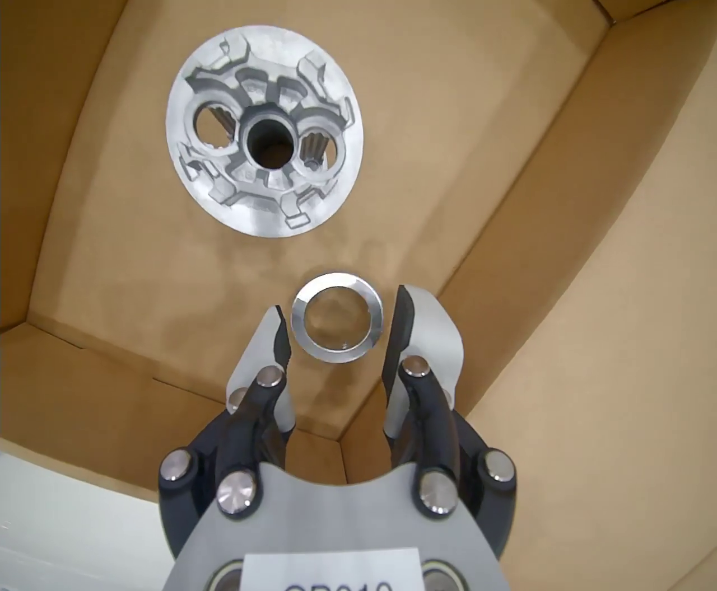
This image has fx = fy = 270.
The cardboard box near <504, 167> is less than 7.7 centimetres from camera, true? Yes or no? No
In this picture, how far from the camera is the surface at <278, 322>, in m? 0.111 metres
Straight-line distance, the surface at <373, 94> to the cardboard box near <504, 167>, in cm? 8.3 centimetres
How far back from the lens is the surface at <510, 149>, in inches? 5.7 inches
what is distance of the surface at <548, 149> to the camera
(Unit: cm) 14.0 centimetres
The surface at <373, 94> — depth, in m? 0.127 metres
